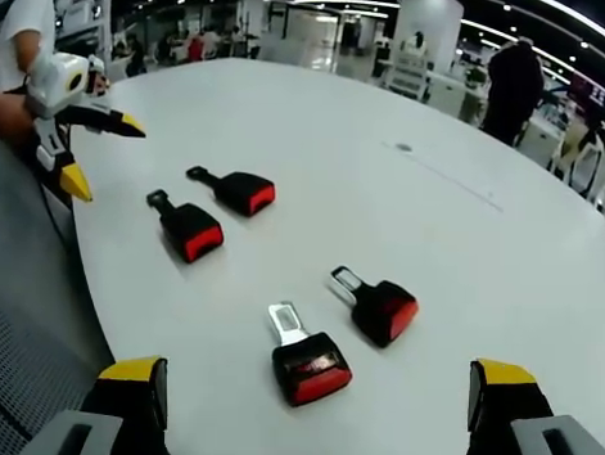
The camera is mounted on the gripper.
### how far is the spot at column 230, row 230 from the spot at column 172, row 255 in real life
Approx. 3.0 in

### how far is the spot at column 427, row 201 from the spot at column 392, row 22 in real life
Approx. 217.0 in

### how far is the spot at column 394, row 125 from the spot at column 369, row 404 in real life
Approx. 27.6 in

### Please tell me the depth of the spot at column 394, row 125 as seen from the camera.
Approx. 27.5 in

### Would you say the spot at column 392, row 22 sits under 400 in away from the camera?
Yep

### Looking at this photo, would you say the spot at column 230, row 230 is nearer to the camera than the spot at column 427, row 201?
Yep

